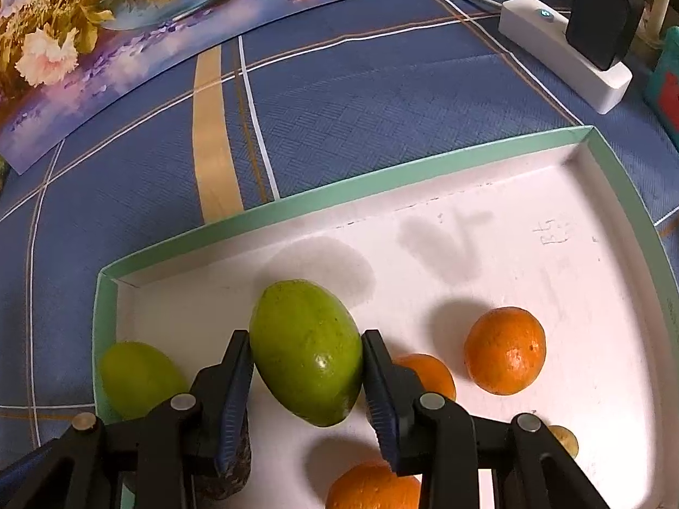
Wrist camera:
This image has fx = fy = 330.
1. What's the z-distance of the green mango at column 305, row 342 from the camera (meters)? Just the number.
0.097
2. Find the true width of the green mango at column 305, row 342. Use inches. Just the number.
1.4
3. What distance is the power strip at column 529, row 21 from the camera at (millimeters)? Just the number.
158
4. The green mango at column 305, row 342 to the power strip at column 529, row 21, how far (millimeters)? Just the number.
267
